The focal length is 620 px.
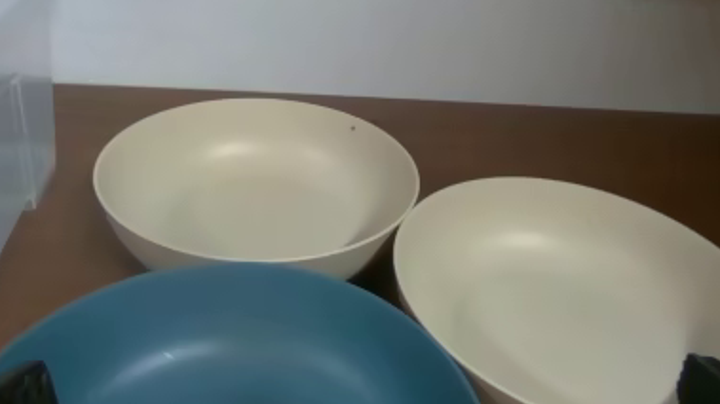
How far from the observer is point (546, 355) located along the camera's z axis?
34.5 cm

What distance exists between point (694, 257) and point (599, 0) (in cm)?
33.2

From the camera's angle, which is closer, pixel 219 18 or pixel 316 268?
pixel 316 268

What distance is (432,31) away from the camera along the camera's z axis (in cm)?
60.0

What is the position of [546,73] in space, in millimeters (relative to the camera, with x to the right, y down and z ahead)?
(194, -135, 639)

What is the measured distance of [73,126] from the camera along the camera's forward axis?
51.0cm

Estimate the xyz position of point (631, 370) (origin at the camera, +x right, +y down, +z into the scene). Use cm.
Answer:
(14.9, 9.2, 34.2)

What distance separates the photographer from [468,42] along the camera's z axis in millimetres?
611

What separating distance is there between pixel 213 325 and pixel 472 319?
0.488 feet

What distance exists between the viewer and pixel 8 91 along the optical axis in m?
0.334

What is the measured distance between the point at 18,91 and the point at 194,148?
0.429 feet

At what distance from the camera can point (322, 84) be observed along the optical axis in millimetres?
615

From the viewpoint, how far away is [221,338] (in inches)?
11.99

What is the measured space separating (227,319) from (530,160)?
0.335 meters

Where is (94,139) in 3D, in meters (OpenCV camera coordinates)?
(-0.216, -0.051, 0.495)

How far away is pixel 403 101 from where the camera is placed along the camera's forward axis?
0.626 m

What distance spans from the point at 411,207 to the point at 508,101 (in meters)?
0.325

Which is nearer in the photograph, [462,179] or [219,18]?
[462,179]

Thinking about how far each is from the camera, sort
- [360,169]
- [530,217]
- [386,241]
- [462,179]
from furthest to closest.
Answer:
[462,179] → [360,169] → [530,217] → [386,241]

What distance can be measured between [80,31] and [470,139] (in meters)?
0.375

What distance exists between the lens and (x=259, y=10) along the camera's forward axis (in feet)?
1.870

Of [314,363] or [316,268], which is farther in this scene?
[316,268]

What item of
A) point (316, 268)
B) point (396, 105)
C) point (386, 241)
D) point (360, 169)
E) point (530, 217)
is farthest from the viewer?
point (396, 105)
